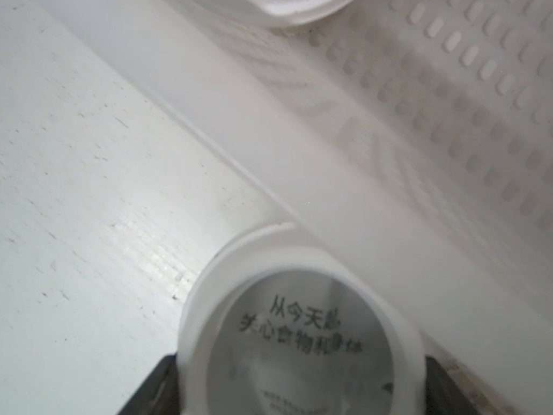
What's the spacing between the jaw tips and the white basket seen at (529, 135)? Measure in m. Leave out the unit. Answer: 0.139
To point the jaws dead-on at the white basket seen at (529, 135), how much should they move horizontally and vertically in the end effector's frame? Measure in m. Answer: 0.104 right, 0.029 up
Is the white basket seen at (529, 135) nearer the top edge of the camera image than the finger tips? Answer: yes
